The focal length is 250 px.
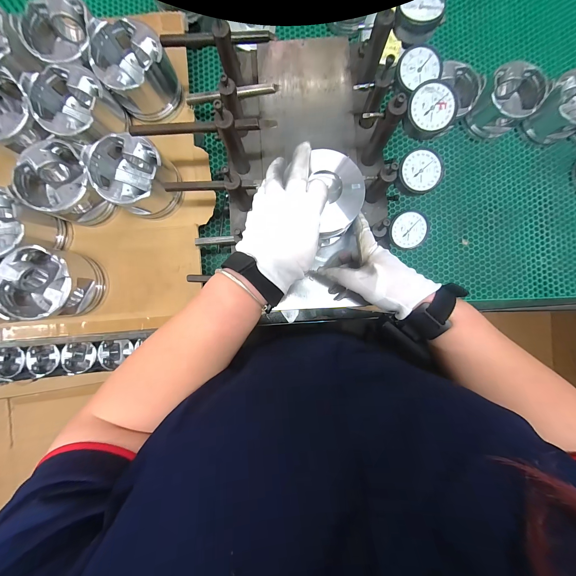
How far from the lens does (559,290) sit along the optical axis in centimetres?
55.7

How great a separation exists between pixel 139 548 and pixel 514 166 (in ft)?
2.667

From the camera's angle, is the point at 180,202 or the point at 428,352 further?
the point at 180,202

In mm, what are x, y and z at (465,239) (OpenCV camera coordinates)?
(384, -104, 529)

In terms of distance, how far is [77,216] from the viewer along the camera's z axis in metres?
0.378

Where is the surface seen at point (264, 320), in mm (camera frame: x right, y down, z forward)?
(-48, 67, 509)

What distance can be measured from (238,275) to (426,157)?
279 mm

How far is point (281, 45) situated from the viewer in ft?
1.302

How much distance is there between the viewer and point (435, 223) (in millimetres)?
527

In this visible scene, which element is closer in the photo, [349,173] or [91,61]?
[349,173]

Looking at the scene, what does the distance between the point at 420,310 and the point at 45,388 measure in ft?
3.410

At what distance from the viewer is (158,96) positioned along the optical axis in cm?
38.3

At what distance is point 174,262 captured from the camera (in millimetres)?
413

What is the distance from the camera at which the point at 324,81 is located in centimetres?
39.1

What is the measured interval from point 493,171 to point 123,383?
2.483 feet

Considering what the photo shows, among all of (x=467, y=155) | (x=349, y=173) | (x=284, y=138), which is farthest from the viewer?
(x=467, y=155)

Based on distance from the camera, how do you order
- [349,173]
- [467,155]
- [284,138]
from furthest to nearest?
[467,155] > [284,138] > [349,173]

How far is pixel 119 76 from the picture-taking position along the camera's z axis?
349 millimetres

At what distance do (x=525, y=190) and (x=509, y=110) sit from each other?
182mm

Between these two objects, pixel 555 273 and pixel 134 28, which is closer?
pixel 134 28

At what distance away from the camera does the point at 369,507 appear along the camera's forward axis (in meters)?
0.133

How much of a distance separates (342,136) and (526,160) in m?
0.476

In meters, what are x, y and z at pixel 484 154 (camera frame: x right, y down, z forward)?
(0.428, -0.292, 0.535)
